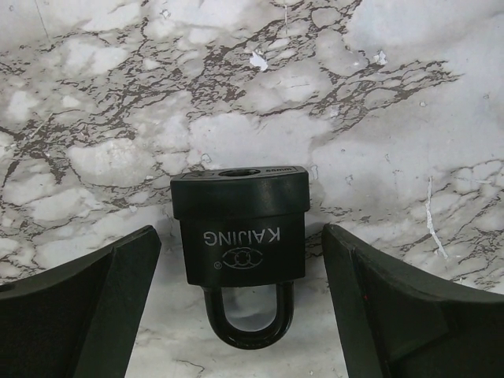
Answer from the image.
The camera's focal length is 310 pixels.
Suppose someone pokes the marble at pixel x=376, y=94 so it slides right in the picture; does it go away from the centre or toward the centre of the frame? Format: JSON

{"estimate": "away from the centre"}

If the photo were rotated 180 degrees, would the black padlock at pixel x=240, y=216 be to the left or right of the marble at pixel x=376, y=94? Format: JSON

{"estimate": "right"}

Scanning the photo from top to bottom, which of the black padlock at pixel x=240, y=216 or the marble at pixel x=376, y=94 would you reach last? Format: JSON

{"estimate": "the black padlock"}

